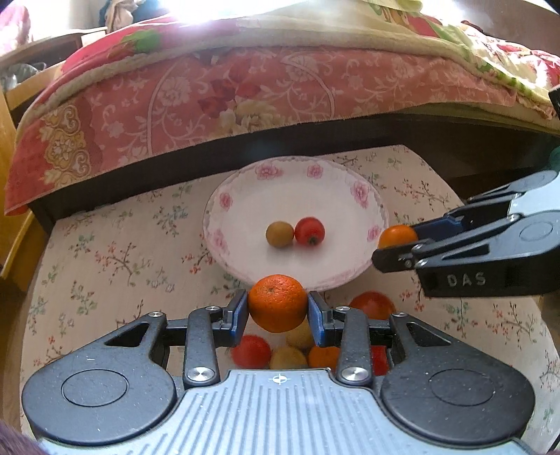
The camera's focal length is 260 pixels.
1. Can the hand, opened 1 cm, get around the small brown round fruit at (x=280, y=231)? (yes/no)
no
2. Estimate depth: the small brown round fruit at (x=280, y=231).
24.1 cm
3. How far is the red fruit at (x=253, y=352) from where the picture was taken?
17.3 cm
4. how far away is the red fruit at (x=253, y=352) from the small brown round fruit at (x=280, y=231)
11.3 cm
